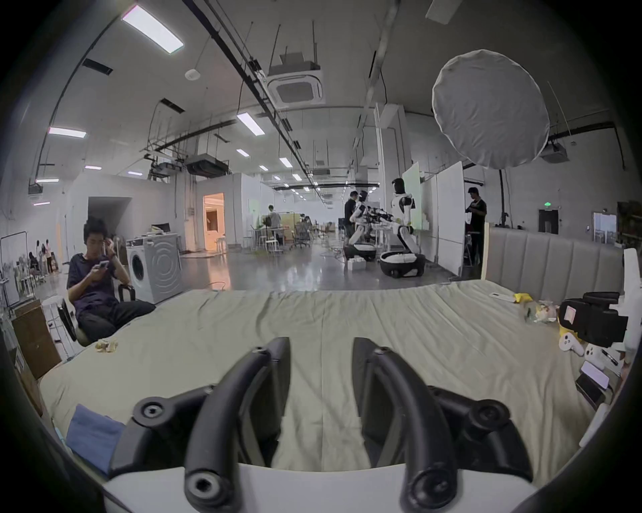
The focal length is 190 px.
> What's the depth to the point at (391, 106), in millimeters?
3118 millimeters, roughly.
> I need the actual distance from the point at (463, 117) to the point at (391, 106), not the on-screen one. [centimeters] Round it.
Looks like 344 centimeters.
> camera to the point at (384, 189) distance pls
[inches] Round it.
Depth: 219 inches.
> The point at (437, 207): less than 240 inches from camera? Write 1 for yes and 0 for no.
1
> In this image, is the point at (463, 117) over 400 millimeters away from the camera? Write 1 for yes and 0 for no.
1
